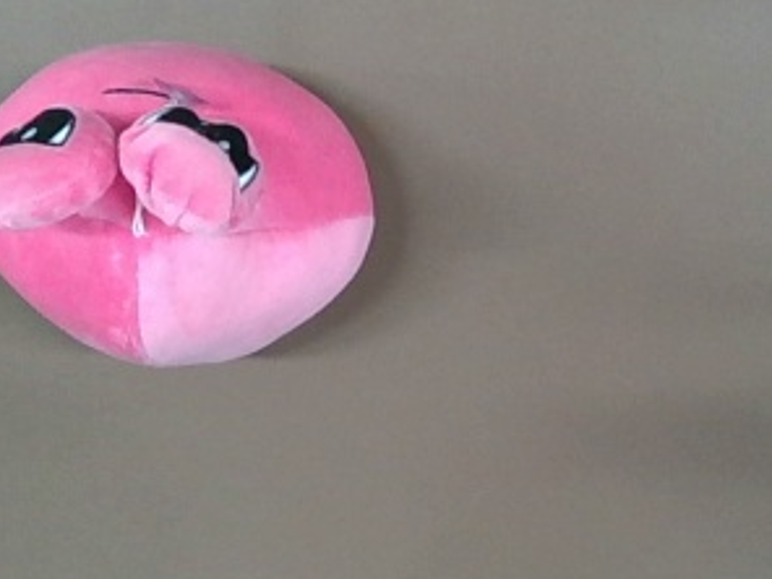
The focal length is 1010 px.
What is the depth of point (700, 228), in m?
0.56
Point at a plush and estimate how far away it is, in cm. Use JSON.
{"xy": [168, 194], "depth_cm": 36.9}
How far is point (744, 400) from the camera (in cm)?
58.4
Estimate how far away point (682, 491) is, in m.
0.60
